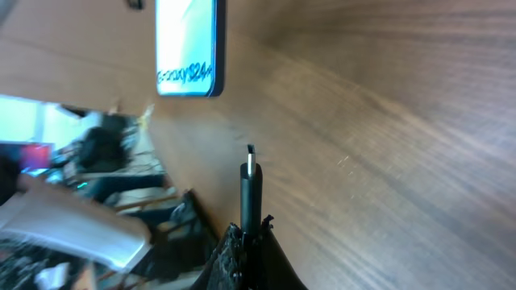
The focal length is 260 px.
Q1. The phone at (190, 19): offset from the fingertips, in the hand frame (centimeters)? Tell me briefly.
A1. Travel 3.6 centimetres to the left, 7.4 centimetres up and 8.6 centimetres forward.

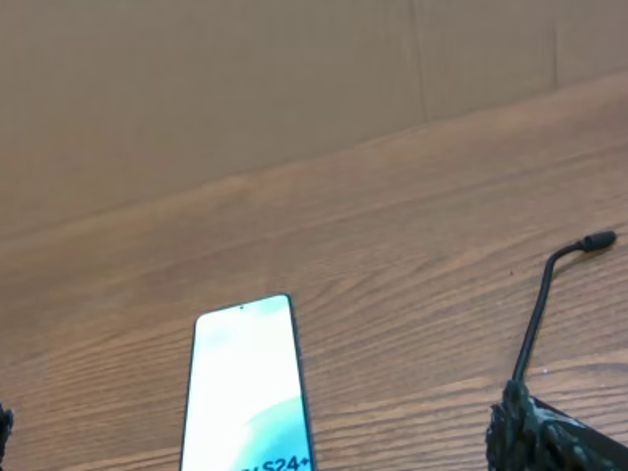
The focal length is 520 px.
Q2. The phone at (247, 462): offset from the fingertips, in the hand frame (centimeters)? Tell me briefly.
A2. Travel 0.3 centimetres to the left, 15.7 centimetres down and 12.1 centimetres forward.

